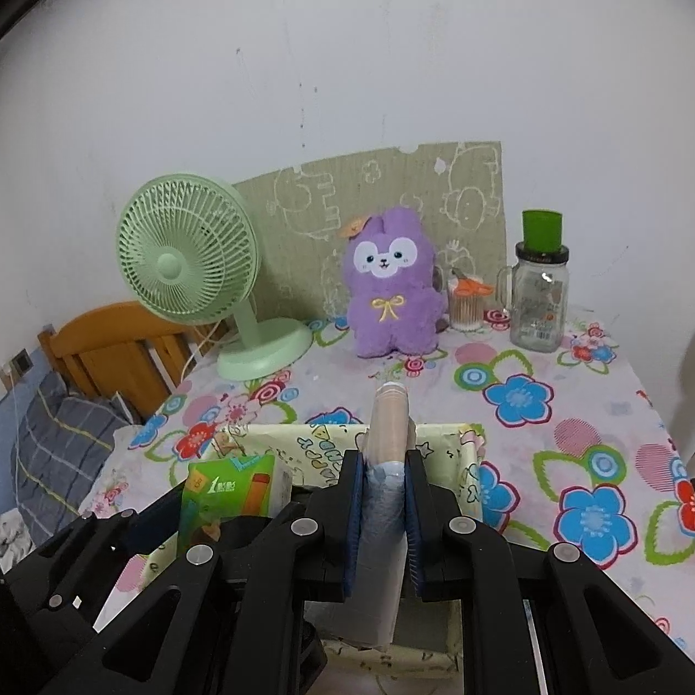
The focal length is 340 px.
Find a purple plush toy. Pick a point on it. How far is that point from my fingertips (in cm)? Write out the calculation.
Where the fingertips would meet: pixel (383, 469), depth ≈ 12.9 cm
Purple plush toy: pixel (396, 308), depth ≈ 44.2 cm
Ahead = object depth - fingertip depth = 44.2 - 12.9 = 31.3 cm
Right of the fingertips ≈ 2.1 cm
Down from the fingertips ≈ -12.7 cm
Straight-line distance = √(ahead² + right² + down²) = √(31.3² + 2.1² + (-12.7)²) = 33.8 cm
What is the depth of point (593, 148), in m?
0.35
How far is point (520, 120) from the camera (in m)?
0.36
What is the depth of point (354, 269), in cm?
46.7
